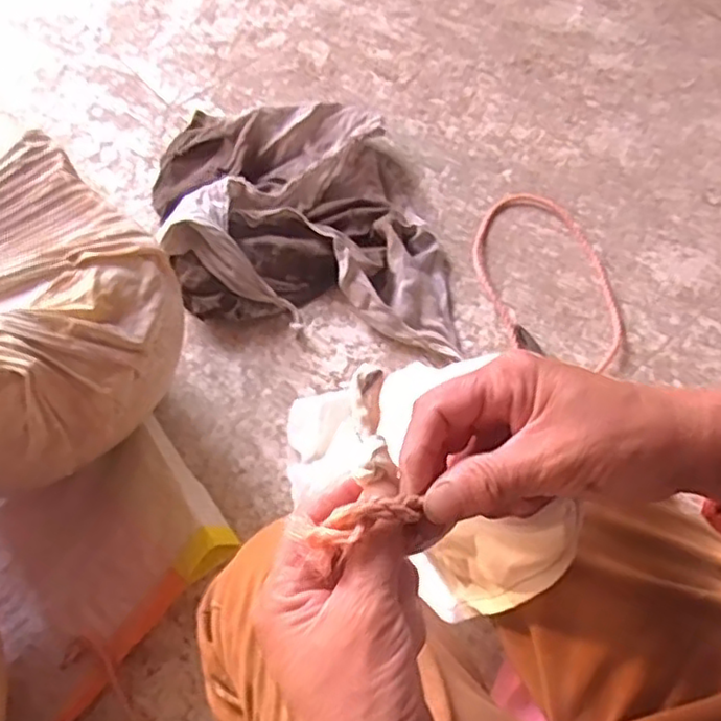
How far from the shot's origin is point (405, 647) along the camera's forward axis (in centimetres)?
25.7

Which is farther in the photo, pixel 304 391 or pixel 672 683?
pixel 304 391

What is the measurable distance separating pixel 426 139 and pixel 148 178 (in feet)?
1.458

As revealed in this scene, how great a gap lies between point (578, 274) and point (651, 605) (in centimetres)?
62.7

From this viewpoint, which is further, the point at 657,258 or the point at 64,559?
the point at 657,258

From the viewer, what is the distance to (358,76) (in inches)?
46.62

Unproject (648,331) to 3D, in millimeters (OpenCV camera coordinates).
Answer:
(375, -37, 915)

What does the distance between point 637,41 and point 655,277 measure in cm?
49.5

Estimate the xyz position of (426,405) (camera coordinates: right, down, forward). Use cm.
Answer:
(2.7, 1.9, 28.7)

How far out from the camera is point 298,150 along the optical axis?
1083 millimetres

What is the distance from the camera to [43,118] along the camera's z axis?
1.215 m

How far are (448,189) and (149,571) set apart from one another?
2.182ft

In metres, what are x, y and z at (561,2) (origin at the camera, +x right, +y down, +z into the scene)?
(0.358, -0.637, 1.252)

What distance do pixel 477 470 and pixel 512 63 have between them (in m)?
1.070

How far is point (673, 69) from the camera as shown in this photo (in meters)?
1.146

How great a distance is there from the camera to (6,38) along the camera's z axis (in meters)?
1.348

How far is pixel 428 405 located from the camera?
0.286m

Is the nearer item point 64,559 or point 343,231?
point 64,559

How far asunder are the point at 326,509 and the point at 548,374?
0.106m

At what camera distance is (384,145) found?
1.089 metres

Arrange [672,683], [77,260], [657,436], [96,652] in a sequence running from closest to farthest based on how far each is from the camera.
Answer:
1. [657,436]
2. [672,683]
3. [77,260]
4. [96,652]

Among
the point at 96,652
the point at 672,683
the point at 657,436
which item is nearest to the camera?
the point at 657,436

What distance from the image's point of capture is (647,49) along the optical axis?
1178 mm
